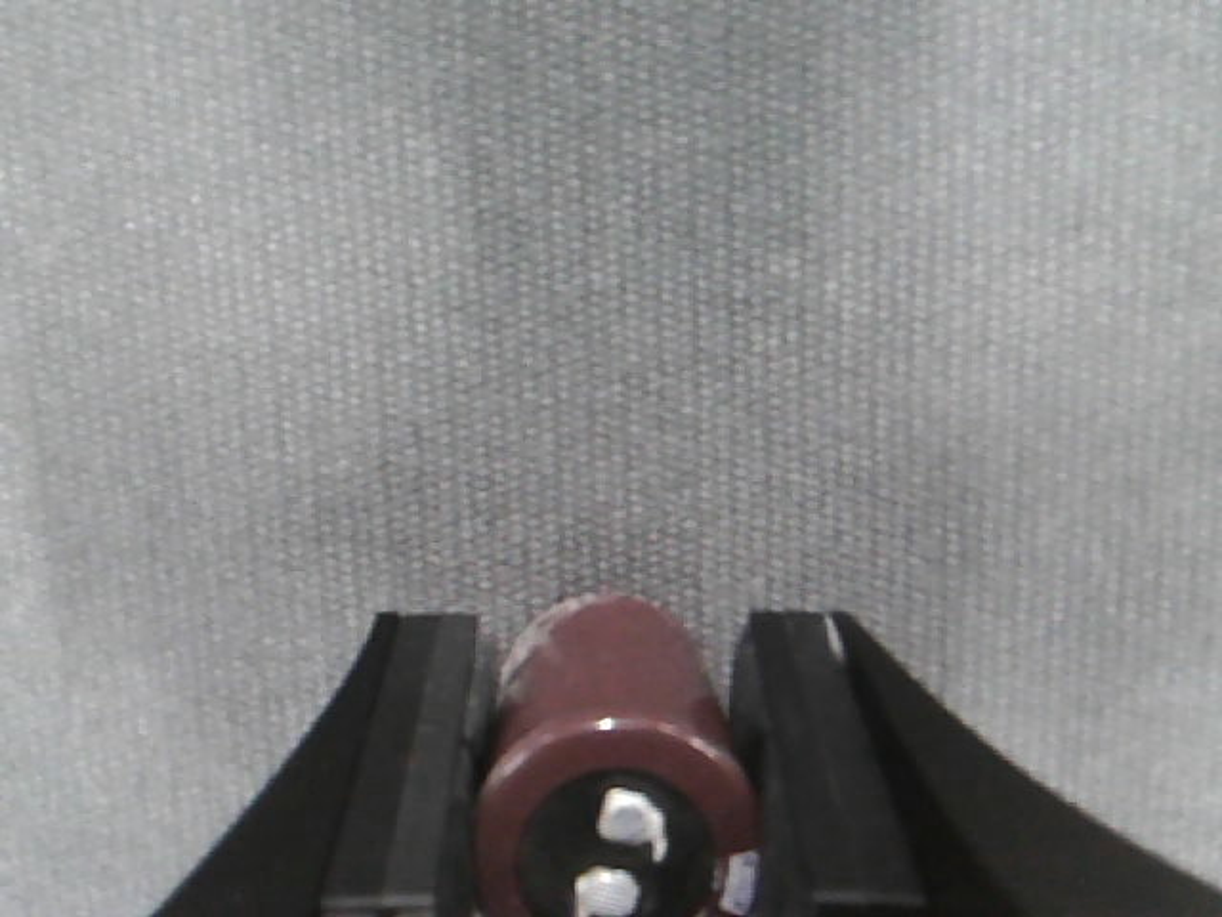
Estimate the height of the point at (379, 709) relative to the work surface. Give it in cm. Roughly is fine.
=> approximately 5 centimetres
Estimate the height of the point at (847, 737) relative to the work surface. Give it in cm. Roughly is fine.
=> approximately 5 centimetres
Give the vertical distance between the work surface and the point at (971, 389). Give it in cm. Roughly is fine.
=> approximately 0 centimetres
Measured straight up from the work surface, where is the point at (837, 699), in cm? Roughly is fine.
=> approximately 4 centimetres
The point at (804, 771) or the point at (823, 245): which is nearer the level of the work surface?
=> the point at (823, 245)
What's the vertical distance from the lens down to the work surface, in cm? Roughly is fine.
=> approximately 14 centimetres
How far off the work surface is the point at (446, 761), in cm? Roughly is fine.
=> approximately 6 centimetres
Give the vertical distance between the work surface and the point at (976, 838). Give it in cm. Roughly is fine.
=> approximately 7 centimetres
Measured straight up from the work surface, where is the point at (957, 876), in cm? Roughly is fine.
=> approximately 7 centimetres
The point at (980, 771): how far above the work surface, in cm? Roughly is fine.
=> approximately 6 centimetres
